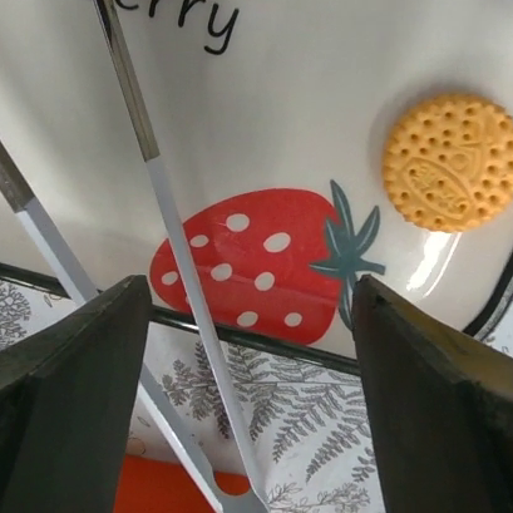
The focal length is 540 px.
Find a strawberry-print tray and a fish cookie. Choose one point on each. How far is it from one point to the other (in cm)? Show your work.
Strawberry-print tray: at (329, 14), depth ≈ 17.6 cm
Fish cookie: at (454, 158), depth ≈ 18.1 cm
Difference in the image plane ≈ 6.3 cm
Depth difference = 18.1 - 17.6 = 0.5 cm
Straight-line distance = √(difference in the image plane² + depth difference²) = √(6.3² + 0.5²) = 6.3 cm
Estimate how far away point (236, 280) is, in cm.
20.5
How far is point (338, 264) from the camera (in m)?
0.20
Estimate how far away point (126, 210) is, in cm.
19.5
